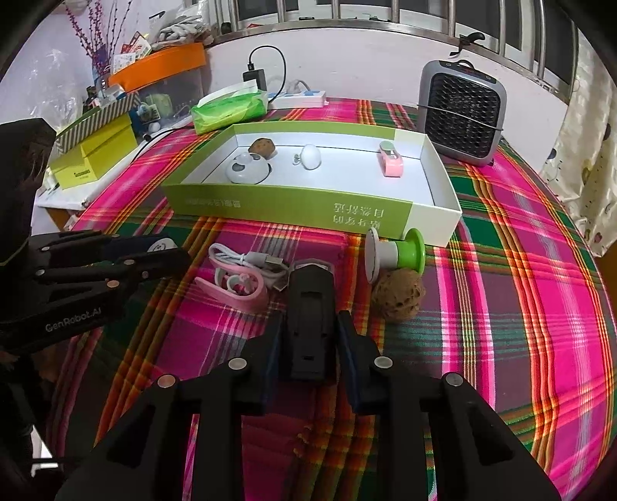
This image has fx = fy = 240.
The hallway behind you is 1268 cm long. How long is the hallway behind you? The hallway behind me is 1268 cm long.
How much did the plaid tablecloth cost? I can't tell its price.
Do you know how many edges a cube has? Twelve edges.
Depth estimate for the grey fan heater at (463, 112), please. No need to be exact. 8 inches
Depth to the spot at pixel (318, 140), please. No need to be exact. 10 inches
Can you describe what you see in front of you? I see a table with a colourful plaid cloth, holding a shallow box with small items in it, a grey heater-like device, some cables and other small objects, with black gripper parts in the foreground.
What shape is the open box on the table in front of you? It is a shallow rectangle.
